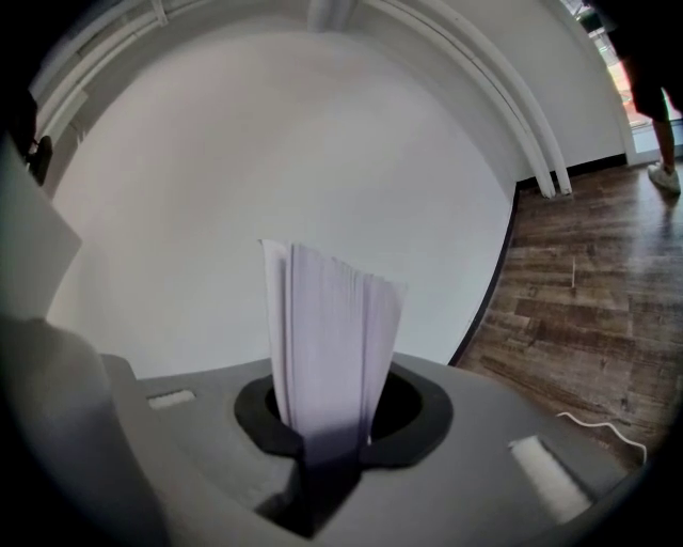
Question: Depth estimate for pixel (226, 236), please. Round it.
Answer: 42 cm

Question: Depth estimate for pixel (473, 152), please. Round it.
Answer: 68 cm

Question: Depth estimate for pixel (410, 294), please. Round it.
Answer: 58 cm

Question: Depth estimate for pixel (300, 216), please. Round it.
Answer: 47 cm

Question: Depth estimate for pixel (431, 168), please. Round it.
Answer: 59 cm

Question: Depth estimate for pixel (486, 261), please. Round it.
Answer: 69 cm

